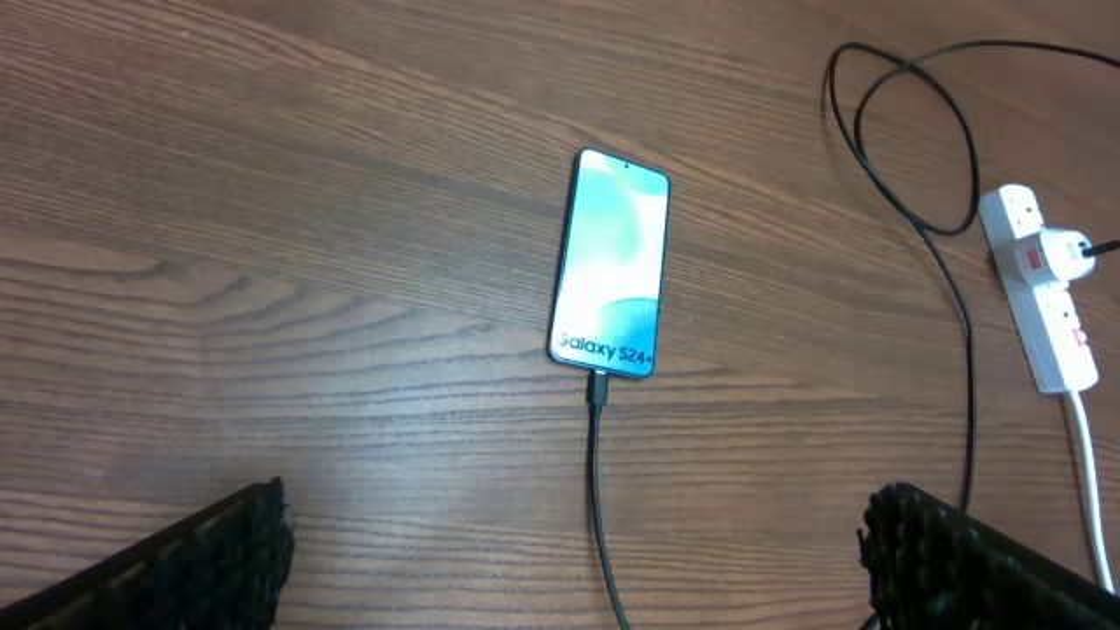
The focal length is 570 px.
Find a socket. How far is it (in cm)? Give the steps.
Location: (1056, 342)
Edges: (1003, 186), (1071, 390)
Apparent span = sqrt((1071 - 1003)**2 + (390 - 186)**2) = 215 px
Real span ~ 20.4 cm
Depth = focal length * real span / apparent span = 570 * 20.4 / 215 = 54.1 cm
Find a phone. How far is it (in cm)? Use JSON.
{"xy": [608, 287], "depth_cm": 38.7}
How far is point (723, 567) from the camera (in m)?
0.379
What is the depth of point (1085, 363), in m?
0.536
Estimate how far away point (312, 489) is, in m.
0.303
